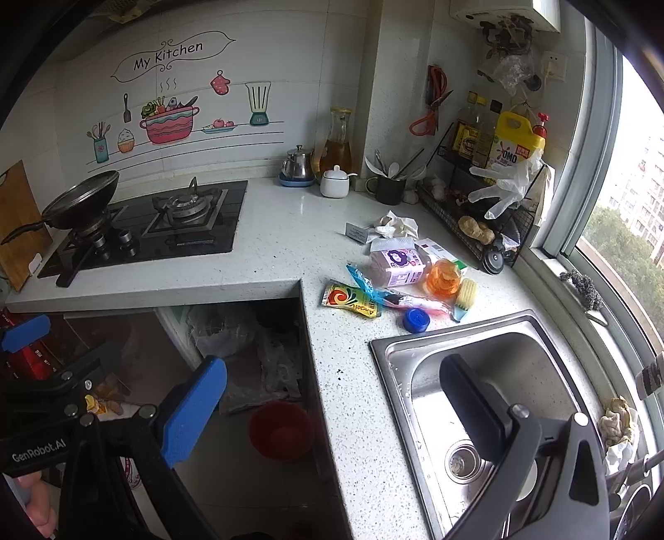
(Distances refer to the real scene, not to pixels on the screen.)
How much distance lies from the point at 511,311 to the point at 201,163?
1025 mm

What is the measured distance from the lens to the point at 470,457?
24.5 cm

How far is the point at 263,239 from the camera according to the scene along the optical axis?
538 millimetres

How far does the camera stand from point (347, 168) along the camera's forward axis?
2.564 feet

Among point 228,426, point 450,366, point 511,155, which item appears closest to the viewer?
point 450,366

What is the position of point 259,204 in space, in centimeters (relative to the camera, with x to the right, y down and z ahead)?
(-21.1, -22.3, 67.1)

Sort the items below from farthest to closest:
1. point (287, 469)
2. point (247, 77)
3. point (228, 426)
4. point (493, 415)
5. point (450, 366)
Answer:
point (228, 426), point (287, 469), point (247, 77), point (450, 366), point (493, 415)

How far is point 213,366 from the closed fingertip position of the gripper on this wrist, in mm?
63

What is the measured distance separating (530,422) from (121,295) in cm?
60.0

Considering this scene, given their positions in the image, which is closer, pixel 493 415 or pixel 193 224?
pixel 493 415

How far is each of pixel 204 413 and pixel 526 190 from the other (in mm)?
608

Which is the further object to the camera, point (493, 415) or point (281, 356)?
point (281, 356)

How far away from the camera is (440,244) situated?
59.9 cm

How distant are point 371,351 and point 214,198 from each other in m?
0.604

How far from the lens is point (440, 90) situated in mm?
540

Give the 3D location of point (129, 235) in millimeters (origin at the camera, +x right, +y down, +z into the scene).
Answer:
(-507, -117, 467)

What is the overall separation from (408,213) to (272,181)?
1.531ft

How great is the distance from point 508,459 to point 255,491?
106.0cm

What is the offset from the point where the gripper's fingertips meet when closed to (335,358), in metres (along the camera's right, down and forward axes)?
(0.001, 0.068, 0.211)

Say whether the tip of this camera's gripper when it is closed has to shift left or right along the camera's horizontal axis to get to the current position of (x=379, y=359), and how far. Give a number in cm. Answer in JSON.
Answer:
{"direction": "right", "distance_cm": 6.3}

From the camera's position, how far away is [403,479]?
216 millimetres

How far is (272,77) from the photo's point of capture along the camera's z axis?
0.601m

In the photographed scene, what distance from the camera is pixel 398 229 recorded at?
574mm

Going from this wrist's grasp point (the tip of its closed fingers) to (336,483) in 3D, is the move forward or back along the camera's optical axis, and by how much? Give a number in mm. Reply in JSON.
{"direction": "forward", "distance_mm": 90}

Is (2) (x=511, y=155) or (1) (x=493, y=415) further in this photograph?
(2) (x=511, y=155)

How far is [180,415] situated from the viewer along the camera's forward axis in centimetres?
6.6

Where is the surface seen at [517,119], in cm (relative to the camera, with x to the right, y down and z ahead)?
(44.1, -39.3, 38.8)
